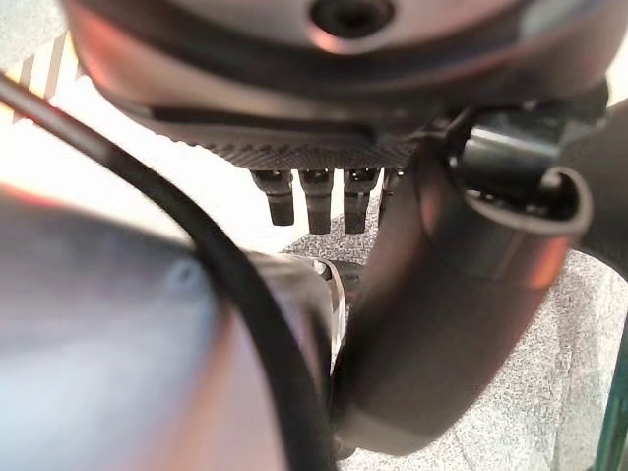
est. distance the surface at (367, 381) to the surface at (589, 352) (centimetres)	73
the surface at (465, 384) observed depth (centimetres)	7
3D distance between the surface at (216, 232) and the surface at (465, 384) (centimetres)	7
straight-line distance the surface at (268, 307) to the surface at (228, 140) (centimetres)	4
the surface at (216, 232) z-depth (centimetres)	7
the surface at (367, 381) depth value (centimetres)	8
the surface at (268, 307) range from camera (centimetres)	7
